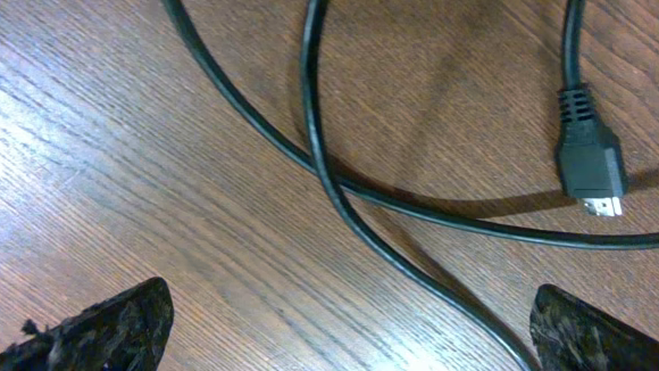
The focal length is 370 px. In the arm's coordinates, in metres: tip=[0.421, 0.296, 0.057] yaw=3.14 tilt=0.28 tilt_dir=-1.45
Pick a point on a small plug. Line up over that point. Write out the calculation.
Small plug: at (589, 156)
Going straight down, the gripper lands at: (359, 232)
Gap right in the picture ≈ 0.083 m
Gap up in the picture ≈ 0.033 m
Picture right, in the arm's axes = (cos(yaw), sin(yaw)) = (cos(3.14), sin(3.14)) = (-1.000, 0.002)
Picture up, in the arm's axes = (-sin(yaw), cos(yaw)) = (-0.002, -1.000)
Move = gap right × picture right + gap up × picture up = 0.083 × (-1.000, 0.002) + 0.033 × (-0.002, -1.000) = (-0.083, -0.033) m
Target = tip + move = (0.421, 0.296) + (-0.083, -0.033) = (0.338, 0.263) m
Length of the move = √((-0.083)² + (-0.033)²) = 0.089 m
Already lined up (within 0.02 m)? 0.089 ≥ 0.02, so no
